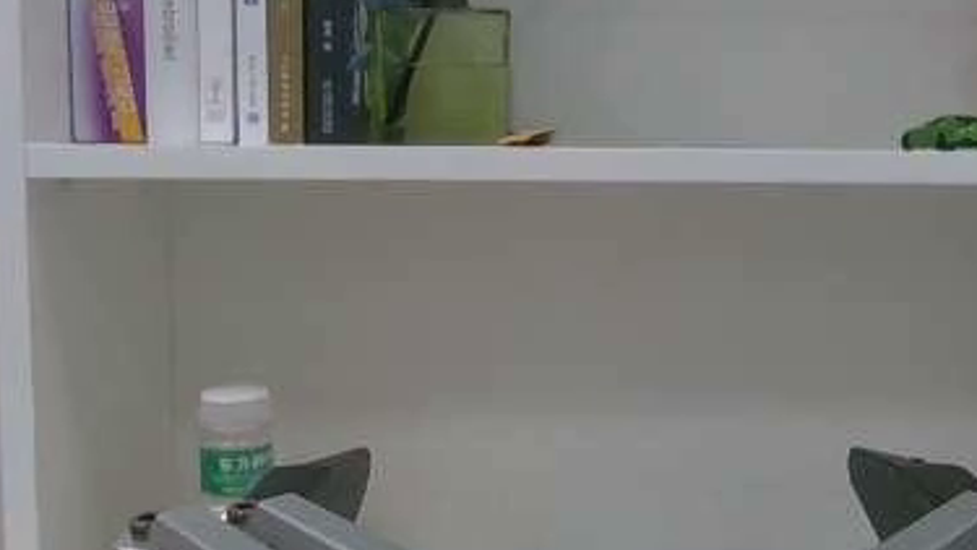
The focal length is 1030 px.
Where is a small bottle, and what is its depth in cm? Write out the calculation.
Location: (233, 413)
Edges: (199, 444), (272, 444)
Size in pixels = 272 − 199 = 73 px
Physical size ≈ 4.0 cm
Depth = focal length × physical size / size in pixels = 1030 × 4.0 / 73 = 56.4 cm
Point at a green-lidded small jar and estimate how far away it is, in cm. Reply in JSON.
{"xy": [436, 50], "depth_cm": 66.0}
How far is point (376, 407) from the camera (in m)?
0.796
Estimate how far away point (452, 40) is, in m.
0.659
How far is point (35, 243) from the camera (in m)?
0.547
